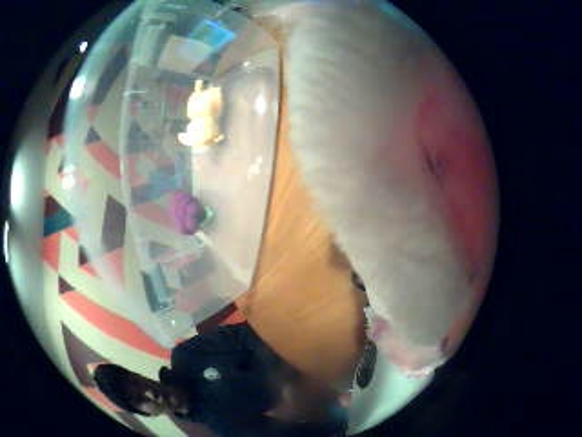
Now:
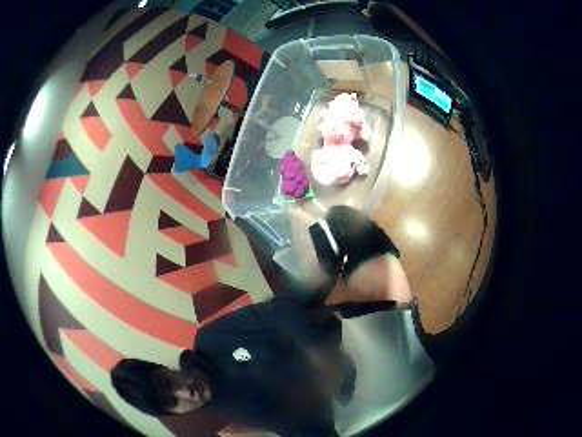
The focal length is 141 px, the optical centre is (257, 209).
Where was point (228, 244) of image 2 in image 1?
hidden
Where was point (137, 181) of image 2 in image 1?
[122, 216]
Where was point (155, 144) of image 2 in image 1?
[131, 177]
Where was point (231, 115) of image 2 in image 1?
hidden
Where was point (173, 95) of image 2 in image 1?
[135, 124]
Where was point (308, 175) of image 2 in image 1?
[205, 203]
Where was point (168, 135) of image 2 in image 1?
[140, 164]
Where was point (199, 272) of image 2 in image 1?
[195, 291]
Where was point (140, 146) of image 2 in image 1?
[118, 182]
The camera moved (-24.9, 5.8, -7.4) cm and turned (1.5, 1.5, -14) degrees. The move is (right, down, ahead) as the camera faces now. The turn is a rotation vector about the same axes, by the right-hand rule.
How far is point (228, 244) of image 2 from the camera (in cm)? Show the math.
Match in image 1: hidden, so can't triangulate
Depth: about 167.5 cm
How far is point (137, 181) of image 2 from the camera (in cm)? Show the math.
Match in image 1: (122, 216)
Lens distortion: too large to triangulate
Depth: about 134.3 cm
